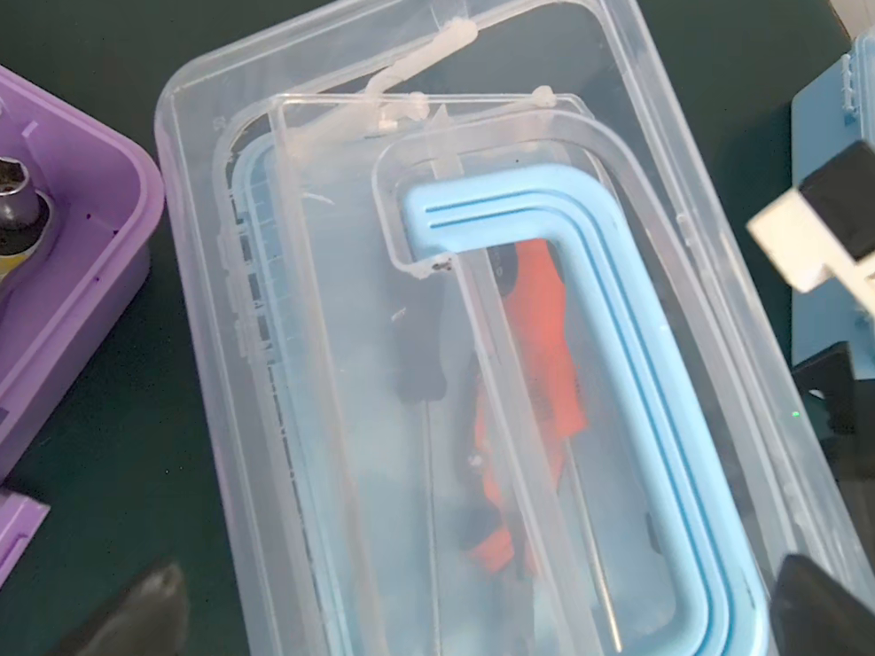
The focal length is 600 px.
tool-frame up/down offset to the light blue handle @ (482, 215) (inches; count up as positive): 1.1
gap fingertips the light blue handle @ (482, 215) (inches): 3.5
